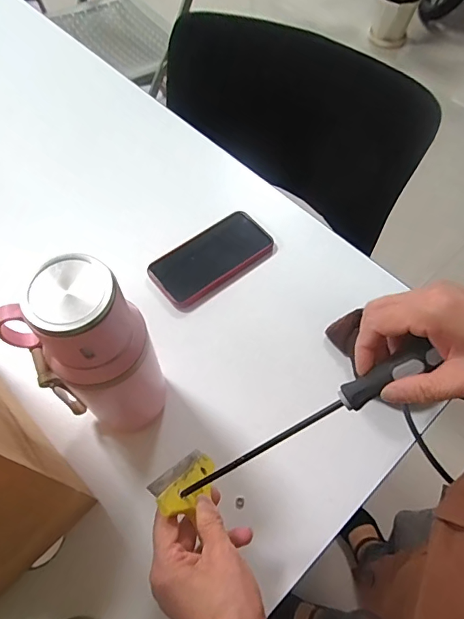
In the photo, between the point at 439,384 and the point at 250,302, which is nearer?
the point at 439,384

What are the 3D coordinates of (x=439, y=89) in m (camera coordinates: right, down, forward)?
(0.991, -1.047, 2.111)

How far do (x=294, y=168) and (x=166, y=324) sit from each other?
43.1 cm

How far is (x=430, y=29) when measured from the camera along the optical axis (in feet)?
6.516

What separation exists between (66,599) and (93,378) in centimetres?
31.6

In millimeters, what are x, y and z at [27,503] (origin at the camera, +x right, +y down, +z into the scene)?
(-145, 137, 296)

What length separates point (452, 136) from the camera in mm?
1691

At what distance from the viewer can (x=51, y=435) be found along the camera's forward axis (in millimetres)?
446

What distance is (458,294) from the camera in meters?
0.266

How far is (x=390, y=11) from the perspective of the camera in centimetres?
184.8

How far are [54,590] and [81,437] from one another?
7.32 inches

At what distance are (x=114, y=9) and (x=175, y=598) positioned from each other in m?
1.650

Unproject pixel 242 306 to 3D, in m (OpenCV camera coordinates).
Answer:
(0.013, -0.003, 0.528)

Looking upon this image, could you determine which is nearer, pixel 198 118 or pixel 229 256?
pixel 229 256

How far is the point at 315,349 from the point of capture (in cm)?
50.8

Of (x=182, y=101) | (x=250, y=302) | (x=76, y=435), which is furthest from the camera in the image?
(x=182, y=101)

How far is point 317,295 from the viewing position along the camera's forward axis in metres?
0.536

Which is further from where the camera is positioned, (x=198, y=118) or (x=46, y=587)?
(x=198, y=118)

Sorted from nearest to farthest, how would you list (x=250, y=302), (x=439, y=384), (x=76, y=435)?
1. (x=439, y=384)
2. (x=76, y=435)
3. (x=250, y=302)

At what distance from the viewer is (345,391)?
1.005 feet

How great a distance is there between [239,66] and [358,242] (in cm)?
36.0

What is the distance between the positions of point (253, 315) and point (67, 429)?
0.247 m

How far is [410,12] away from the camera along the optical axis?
73.09 inches
